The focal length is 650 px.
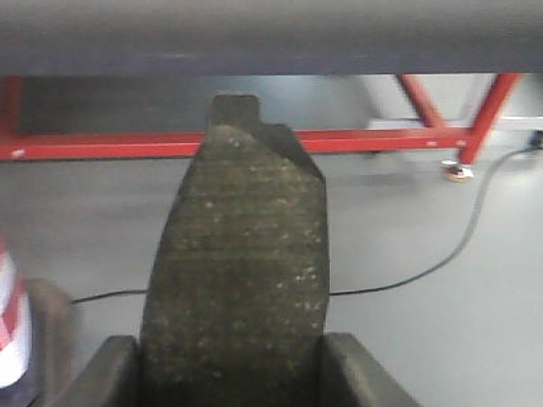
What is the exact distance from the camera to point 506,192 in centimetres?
179.5

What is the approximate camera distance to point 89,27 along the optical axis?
0.69 meters

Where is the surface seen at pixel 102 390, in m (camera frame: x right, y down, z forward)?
(-0.026, 0.029, 0.101)

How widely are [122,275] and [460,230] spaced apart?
0.84m

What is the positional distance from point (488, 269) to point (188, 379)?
1.55m

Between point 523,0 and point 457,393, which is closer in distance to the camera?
point 523,0

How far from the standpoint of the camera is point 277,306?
127mm

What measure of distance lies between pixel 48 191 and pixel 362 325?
0.81m

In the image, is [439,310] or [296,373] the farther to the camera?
[439,310]

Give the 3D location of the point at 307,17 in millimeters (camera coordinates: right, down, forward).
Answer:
(39, -205, 734)

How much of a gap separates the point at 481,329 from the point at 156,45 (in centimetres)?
104.0

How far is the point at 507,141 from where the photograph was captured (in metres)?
1.97

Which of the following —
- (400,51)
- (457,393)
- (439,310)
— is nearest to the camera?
(400,51)

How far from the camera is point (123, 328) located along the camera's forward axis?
1.32m

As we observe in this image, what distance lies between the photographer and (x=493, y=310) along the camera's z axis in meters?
1.49

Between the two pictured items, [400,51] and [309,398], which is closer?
[309,398]

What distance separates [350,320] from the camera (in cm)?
141.6

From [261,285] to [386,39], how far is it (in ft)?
2.18

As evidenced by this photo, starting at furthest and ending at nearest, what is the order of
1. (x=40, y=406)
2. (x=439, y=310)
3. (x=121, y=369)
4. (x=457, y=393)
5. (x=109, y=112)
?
(x=109, y=112)
(x=439, y=310)
(x=457, y=393)
(x=40, y=406)
(x=121, y=369)

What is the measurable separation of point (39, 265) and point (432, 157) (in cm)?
109.3

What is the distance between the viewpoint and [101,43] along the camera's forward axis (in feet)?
2.27

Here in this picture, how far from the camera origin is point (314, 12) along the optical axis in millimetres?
737

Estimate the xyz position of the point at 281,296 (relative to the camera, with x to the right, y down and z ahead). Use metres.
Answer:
(0.002, 0.018, 0.128)
